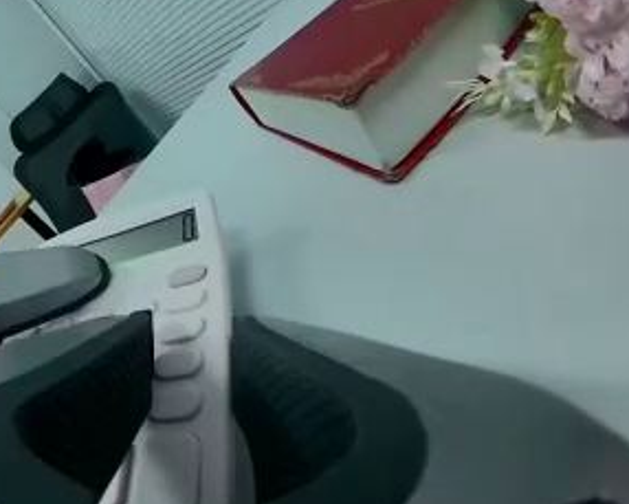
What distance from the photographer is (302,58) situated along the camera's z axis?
202mm

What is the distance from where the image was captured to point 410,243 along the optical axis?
0.151m

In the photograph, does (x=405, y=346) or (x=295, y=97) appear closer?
(x=405, y=346)

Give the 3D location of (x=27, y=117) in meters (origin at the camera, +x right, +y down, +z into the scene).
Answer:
(-1.073, -0.465, 0.870)

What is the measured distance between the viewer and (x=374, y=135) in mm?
151

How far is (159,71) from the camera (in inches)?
35.41

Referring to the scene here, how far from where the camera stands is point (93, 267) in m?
0.129

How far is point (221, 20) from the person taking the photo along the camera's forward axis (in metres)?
0.714

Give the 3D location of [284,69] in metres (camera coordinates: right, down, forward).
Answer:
(-0.014, -0.121, 0.204)

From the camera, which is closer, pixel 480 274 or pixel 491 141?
pixel 480 274

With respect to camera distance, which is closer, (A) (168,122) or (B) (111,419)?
(B) (111,419)

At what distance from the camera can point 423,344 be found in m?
0.124

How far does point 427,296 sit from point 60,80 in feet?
4.421

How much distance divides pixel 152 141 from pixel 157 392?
126.1cm

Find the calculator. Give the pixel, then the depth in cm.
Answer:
[166,397], 10.8 cm

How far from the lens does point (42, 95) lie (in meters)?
0.864

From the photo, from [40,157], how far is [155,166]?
922mm

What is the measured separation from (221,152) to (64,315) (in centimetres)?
22.0
